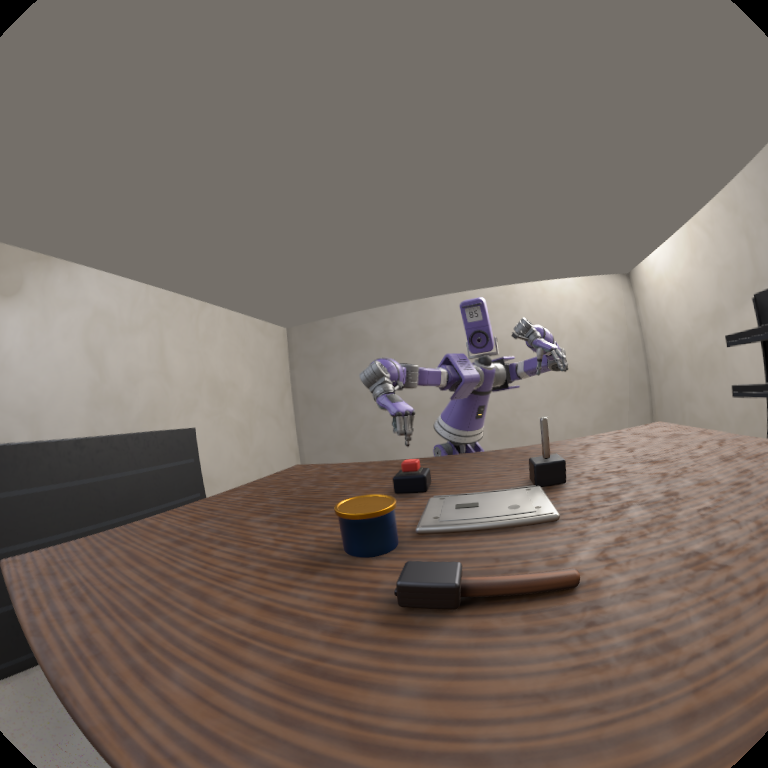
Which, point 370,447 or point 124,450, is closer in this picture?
point 124,450

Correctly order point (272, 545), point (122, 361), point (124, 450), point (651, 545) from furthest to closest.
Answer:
point (122, 361) > point (124, 450) > point (272, 545) > point (651, 545)

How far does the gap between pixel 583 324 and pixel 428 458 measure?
299.8 cm

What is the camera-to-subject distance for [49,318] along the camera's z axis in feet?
3.711

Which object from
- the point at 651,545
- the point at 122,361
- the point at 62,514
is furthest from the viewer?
the point at 122,361

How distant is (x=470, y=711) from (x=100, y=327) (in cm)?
260.2

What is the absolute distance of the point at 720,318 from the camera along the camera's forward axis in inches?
56.31

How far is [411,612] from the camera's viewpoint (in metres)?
0.288

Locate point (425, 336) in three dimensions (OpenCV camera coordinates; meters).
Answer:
(0.485, -0.555, 3.593)

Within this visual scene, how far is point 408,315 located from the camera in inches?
143.90

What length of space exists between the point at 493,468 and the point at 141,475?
173.7 cm

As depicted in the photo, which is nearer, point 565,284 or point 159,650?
point 159,650

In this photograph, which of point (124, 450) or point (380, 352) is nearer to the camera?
point (124, 450)

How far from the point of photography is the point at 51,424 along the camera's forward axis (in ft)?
3.677

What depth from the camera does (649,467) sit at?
1.776 ft

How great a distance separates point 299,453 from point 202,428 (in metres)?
1.701

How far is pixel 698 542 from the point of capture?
220 millimetres

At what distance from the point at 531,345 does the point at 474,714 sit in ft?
4.055

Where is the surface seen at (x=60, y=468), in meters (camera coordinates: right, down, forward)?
(-1.482, 0.387, 0.835)

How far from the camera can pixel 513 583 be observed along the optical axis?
279mm

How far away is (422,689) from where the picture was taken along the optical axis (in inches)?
6.63

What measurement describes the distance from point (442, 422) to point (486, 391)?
0.283 m

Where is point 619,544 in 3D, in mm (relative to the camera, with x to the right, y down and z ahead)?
(330, 225, 308)
